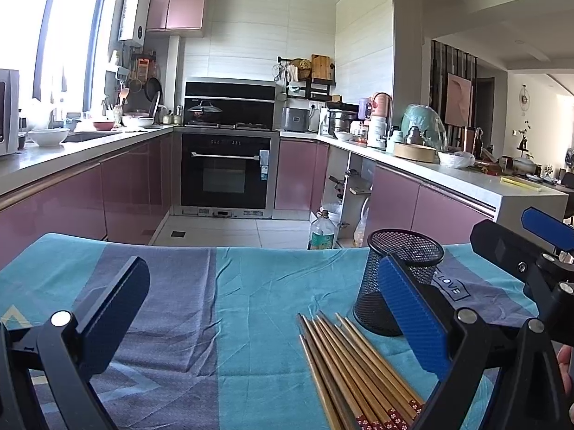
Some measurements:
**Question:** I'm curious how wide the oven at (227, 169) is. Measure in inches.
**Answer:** 32.1 inches

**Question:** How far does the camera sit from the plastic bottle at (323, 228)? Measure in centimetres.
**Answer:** 182.8 centimetres

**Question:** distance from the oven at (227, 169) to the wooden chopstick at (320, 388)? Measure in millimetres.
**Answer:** 2245 millimetres

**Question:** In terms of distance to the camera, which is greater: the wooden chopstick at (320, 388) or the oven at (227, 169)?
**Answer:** The oven

